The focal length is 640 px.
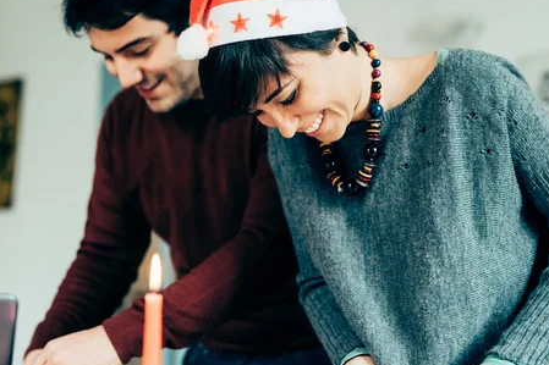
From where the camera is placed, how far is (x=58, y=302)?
1140 millimetres

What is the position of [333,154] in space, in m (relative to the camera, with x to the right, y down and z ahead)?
(0.09, -0.04, 0.93)

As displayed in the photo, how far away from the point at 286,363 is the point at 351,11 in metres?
1.34

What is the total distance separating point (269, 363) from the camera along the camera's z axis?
1.05 metres

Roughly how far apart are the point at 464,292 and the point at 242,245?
0.35 m

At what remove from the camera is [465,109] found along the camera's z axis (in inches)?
31.4

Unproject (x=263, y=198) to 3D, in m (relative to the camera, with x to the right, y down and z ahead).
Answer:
(-0.02, 0.03, 1.03)

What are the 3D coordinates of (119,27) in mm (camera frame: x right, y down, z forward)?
(-258, -259, 1071)

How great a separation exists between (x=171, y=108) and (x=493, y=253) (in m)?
0.61

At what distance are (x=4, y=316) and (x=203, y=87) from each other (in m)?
0.38

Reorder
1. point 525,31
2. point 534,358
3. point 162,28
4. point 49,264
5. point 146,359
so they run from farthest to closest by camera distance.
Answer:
point 49,264 → point 525,31 → point 162,28 → point 534,358 → point 146,359

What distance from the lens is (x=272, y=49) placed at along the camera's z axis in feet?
2.54

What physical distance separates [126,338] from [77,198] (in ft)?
6.03

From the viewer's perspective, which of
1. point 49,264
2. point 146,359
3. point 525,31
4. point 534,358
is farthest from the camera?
point 49,264

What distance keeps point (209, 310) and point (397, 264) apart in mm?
291

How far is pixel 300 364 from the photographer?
105 cm

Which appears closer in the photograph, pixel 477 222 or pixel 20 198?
pixel 477 222

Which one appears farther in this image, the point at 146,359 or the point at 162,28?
the point at 162,28

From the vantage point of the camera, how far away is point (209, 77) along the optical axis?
0.80m

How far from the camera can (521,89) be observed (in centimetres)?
78

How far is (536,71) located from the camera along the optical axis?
5.75 feet

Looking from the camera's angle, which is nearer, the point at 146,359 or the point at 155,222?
the point at 146,359

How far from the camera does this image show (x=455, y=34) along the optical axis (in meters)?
1.88
